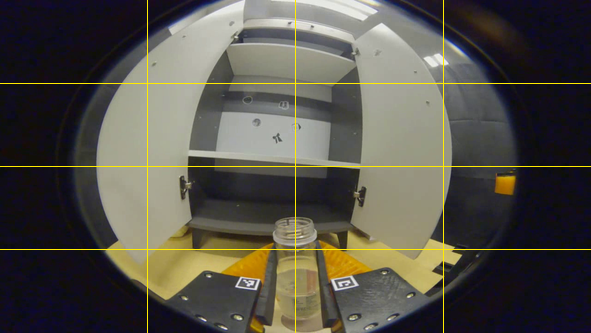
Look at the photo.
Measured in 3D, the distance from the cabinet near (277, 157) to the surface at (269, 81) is 51.9 cm.
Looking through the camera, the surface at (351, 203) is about 41.9 cm away.
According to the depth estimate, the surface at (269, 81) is 58.2 cm from the camera.
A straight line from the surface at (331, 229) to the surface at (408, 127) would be 35.8 cm long.
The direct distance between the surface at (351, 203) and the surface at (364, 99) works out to 37.1 cm.
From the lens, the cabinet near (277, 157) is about 33.0 cm away.
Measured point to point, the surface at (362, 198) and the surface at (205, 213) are 45.5 cm apart.
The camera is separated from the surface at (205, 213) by 36.4 cm.
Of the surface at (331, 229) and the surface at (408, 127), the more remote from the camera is the surface at (331, 229).
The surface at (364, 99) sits 37.8 cm from the camera.
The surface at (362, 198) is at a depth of 36.6 cm.
